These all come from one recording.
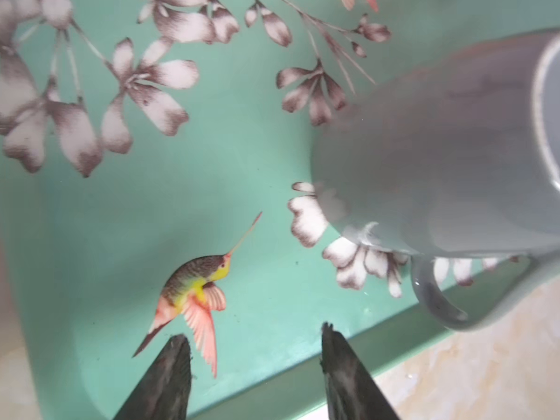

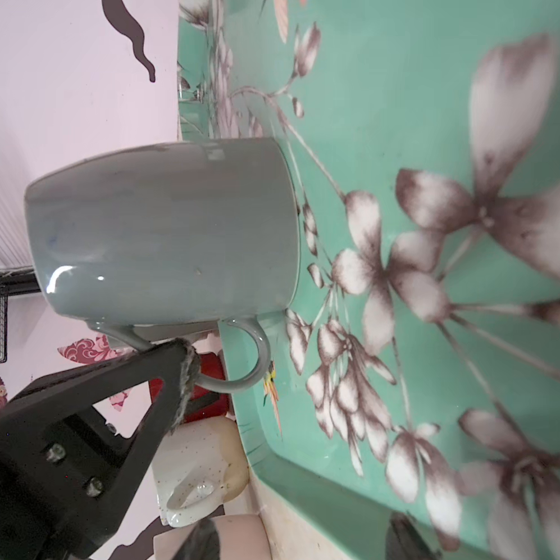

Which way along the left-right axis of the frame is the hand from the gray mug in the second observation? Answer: right
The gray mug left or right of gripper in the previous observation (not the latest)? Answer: right
